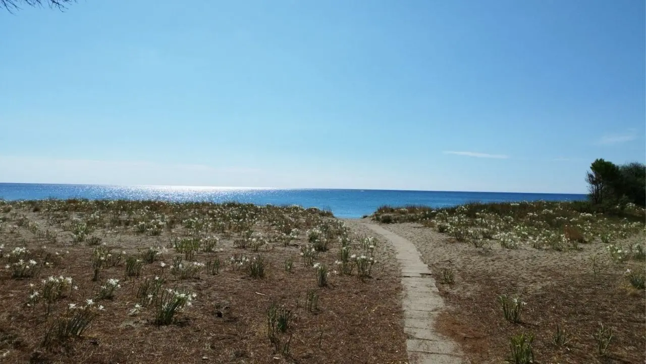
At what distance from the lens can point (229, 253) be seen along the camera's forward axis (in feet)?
35.6

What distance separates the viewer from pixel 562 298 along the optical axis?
22.8ft

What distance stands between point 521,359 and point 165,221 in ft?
50.0

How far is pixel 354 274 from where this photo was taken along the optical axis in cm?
885

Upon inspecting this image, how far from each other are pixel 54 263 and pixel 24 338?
15.3 ft

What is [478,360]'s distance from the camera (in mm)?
4668

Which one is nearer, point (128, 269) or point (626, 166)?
point (128, 269)

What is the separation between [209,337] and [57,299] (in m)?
3.03

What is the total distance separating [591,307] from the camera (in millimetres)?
6457

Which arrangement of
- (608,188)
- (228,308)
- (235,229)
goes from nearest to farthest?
1. (228,308)
2. (235,229)
3. (608,188)

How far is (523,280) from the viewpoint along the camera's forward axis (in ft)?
27.3

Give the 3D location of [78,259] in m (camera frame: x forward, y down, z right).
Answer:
(9.04, 1.99, -6.32)

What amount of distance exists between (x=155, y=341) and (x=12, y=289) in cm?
368

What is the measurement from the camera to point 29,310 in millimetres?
5336

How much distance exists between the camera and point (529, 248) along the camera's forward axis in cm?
1310

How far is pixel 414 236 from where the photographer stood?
665 inches

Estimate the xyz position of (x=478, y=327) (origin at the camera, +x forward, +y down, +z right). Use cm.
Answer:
(573, 238, 255)

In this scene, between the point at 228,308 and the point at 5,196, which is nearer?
the point at 228,308

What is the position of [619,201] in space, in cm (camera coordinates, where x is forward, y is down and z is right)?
(2648, 151, 2245)

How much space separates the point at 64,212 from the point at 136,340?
18.1 m

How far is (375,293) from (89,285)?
18.5ft

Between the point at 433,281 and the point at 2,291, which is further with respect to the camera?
the point at 433,281

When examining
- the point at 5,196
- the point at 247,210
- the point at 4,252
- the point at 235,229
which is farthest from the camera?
the point at 5,196
